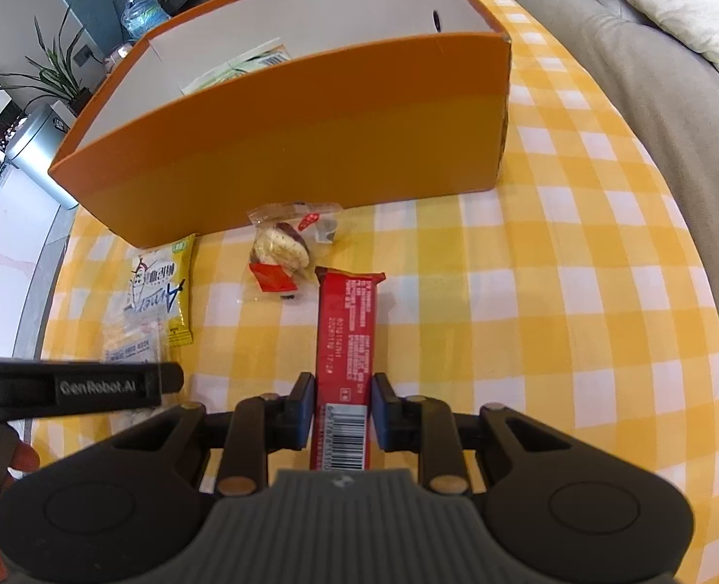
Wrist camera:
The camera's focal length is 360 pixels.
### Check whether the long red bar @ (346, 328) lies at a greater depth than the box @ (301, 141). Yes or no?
no

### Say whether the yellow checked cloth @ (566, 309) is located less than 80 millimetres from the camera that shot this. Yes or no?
no

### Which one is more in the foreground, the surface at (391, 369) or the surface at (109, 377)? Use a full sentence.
Out of the surface at (391, 369) and the surface at (109, 377), closest to the camera is the surface at (109, 377).

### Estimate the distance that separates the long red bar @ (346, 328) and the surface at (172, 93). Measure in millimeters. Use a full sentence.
The distance separating the long red bar @ (346, 328) and the surface at (172, 93) is roughly 359 millimetres.

